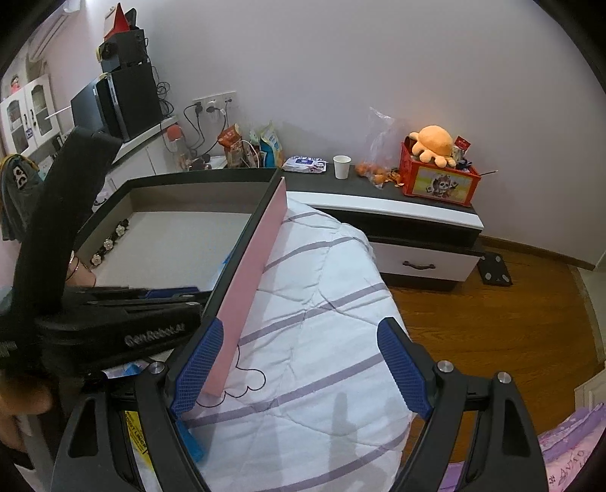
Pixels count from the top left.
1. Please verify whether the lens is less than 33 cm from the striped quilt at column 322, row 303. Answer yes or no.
yes
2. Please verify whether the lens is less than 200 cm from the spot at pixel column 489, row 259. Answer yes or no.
yes
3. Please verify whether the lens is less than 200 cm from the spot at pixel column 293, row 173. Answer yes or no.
yes
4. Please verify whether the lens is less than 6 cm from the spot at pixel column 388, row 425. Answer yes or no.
no
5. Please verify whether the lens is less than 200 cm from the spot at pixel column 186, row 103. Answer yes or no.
yes
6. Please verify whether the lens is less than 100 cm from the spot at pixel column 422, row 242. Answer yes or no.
yes
